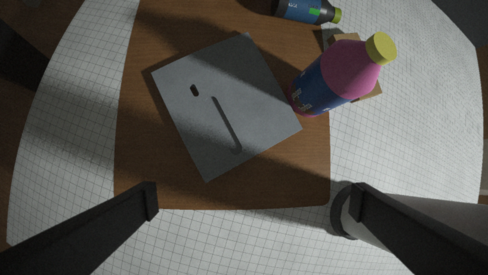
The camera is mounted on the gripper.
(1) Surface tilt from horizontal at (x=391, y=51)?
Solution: 0°
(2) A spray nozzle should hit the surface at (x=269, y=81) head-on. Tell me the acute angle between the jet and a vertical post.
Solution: 0°
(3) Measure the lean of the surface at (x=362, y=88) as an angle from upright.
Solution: 30°
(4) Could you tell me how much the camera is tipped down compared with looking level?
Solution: 78°
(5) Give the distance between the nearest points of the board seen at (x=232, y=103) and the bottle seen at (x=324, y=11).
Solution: 5 cm
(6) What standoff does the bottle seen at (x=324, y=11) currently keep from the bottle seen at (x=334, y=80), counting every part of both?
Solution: 9 cm
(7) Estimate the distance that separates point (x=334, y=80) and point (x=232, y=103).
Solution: 14 cm
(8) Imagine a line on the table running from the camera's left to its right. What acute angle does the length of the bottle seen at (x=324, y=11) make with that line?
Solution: 2°
